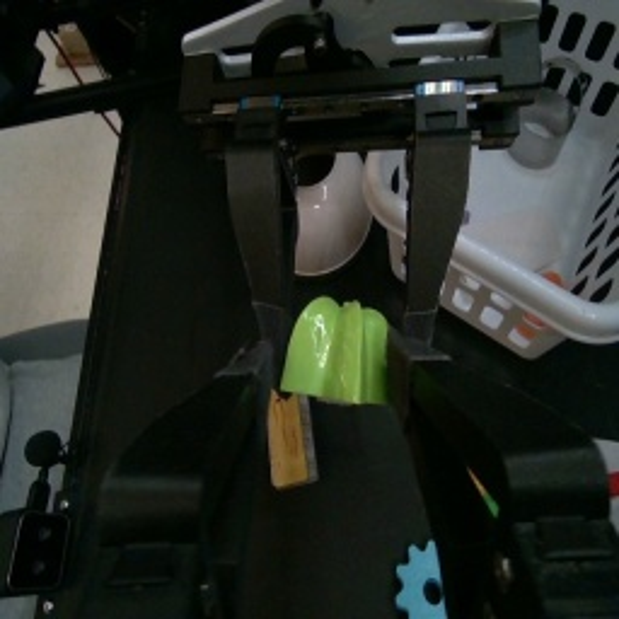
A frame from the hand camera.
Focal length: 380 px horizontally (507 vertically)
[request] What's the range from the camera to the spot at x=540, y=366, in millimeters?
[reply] The depth is 314 millimeters.
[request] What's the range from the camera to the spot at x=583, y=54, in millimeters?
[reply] The depth is 346 millimeters.
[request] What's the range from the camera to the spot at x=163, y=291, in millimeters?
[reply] The depth is 377 millimeters.
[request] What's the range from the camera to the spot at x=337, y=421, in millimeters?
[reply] The depth is 316 millimeters.
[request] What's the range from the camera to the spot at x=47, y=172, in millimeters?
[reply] The depth is 1398 millimeters.
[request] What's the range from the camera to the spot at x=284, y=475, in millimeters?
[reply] The depth is 282 millimeters.
